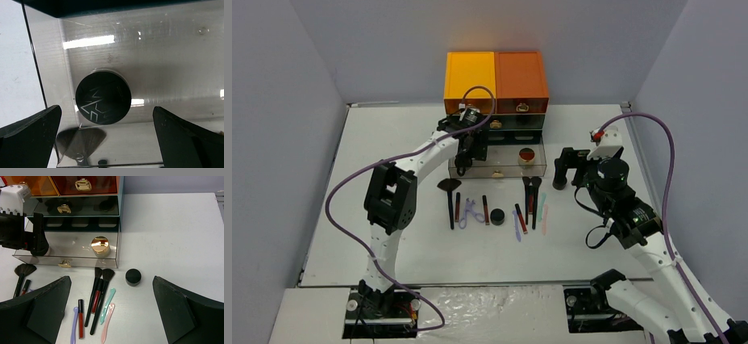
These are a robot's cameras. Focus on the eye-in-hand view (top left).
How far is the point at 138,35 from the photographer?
18.7 cm

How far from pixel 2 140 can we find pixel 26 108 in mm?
166

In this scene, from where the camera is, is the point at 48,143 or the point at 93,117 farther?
the point at 93,117

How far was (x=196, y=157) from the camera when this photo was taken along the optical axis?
2.85 inches

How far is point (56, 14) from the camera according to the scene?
0.184 meters

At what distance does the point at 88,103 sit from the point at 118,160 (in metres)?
0.112

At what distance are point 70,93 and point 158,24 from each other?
13.7 cm

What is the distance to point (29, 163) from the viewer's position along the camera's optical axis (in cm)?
9.4

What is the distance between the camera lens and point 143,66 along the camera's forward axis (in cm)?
19.5

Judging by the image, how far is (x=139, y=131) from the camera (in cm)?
21.6

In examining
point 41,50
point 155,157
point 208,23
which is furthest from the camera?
point 155,157

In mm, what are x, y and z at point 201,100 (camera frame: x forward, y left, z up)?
(199, -113, -21)

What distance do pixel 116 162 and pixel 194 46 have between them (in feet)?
0.612

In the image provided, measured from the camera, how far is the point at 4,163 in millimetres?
72

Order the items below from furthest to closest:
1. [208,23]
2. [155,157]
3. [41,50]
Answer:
[155,157], [41,50], [208,23]

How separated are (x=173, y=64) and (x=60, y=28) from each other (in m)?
0.142

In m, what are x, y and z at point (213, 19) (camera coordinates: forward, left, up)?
(0.177, -0.112, 0.070)

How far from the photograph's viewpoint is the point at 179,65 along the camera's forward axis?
0.628 ft

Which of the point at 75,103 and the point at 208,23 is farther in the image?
the point at 75,103

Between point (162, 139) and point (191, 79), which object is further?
point (191, 79)

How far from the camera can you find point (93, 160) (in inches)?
9.15

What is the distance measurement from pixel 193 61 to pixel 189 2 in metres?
0.064

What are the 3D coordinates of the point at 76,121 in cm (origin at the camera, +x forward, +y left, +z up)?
(22.0, 4.9, -5.2)
